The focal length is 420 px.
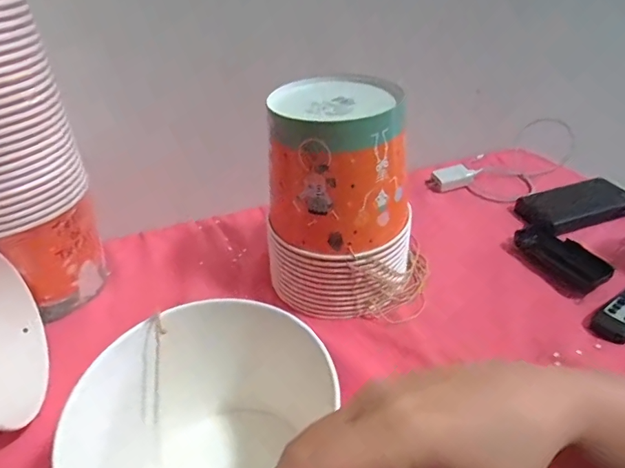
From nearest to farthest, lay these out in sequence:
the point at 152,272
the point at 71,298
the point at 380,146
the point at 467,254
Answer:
the point at 380,146, the point at 71,298, the point at 152,272, the point at 467,254

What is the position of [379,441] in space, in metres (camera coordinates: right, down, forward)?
(0.025, 0.077, 0.158)

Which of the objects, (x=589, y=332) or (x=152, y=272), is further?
(x=152, y=272)

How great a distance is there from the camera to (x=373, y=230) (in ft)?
1.362

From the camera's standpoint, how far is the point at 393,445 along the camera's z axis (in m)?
0.158

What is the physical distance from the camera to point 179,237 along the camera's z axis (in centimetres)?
60.5

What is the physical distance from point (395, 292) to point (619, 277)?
11.08 inches

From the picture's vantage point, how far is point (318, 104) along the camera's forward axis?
41.6cm

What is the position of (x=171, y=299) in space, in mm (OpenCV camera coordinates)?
(-170, 78, 512)

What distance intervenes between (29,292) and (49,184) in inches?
4.51

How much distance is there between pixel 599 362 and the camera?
409 millimetres

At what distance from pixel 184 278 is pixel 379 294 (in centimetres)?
24.5

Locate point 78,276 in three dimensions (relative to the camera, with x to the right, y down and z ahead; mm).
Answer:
(-271, 49, 492)

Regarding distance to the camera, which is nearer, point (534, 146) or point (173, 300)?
point (173, 300)

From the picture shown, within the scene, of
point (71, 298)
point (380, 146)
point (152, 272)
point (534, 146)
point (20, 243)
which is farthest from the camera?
point (534, 146)

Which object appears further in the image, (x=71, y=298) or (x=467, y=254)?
(x=467, y=254)

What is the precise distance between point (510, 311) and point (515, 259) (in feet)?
0.311

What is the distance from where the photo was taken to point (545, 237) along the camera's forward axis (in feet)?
1.779

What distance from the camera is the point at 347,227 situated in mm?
404

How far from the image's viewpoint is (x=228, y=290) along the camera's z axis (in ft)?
1.678

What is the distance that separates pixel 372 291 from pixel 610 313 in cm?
25.3

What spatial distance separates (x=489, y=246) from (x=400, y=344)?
0.239 meters

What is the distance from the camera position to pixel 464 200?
0.660 m
